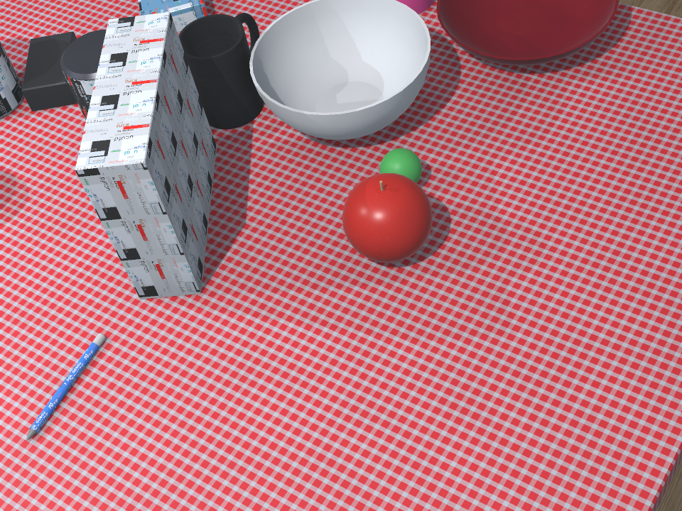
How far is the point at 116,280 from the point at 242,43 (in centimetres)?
26.3

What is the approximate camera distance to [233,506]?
32.02 inches

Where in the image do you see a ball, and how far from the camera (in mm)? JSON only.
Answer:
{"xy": [402, 164], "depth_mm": 965}

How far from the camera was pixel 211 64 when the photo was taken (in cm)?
101.8

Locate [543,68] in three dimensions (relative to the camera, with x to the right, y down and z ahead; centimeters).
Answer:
(20.8, -19.2, 107.1)

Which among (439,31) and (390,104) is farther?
(439,31)

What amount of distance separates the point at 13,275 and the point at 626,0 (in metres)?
1.903

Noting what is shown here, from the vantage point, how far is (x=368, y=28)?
1.090 metres

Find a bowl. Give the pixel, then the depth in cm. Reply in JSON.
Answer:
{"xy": [342, 66], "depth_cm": 110.4}

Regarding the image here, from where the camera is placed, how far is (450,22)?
110.2 centimetres

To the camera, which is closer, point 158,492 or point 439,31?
point 158,492

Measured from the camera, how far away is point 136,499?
0.830 meters

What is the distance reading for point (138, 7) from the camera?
1.244 m

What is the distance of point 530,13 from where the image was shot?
1122 mm

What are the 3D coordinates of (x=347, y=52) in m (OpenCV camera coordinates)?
(0.006, -0.214, 1.103)

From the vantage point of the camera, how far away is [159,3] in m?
1.192

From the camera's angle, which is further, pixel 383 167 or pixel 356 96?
pixel 356 96

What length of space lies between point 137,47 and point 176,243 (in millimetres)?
176

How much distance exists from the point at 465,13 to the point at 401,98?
0.200 meters
